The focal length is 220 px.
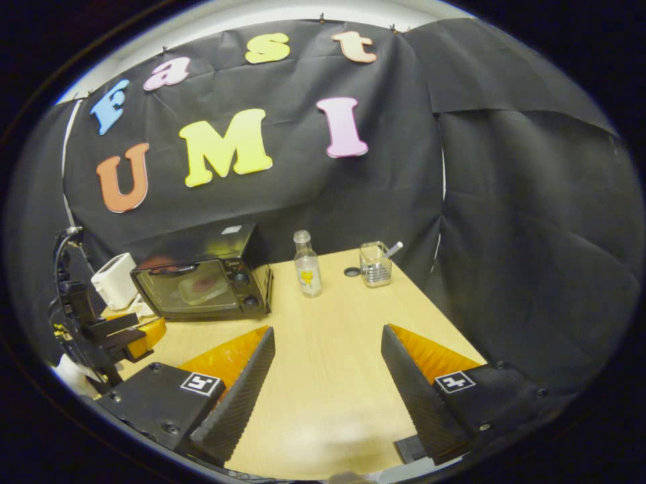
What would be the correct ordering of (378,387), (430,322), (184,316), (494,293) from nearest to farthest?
(378,387), (430,322), (184,316), (494,293)

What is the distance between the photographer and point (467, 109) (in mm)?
556

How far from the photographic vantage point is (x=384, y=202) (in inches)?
34.14

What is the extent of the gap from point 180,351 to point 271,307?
0.282 metres

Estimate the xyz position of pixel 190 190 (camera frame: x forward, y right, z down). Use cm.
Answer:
(70.3, -51.5, -23.1)

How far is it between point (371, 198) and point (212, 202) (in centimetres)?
63.5

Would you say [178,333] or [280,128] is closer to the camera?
[178,333]

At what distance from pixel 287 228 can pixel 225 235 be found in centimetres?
32.7

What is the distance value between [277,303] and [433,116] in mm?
1091

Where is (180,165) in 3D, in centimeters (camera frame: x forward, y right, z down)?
(65.5, -55.5, -34.6)

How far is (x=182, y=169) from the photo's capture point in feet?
2.177

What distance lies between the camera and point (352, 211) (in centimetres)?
86.2

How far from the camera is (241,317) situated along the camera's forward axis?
492 mm

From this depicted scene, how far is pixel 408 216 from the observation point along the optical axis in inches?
35.76

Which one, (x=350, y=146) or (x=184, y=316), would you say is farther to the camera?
(x=350, y=146)

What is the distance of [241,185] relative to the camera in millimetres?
754

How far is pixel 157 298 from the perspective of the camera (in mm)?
433

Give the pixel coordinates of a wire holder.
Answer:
(375, 264)
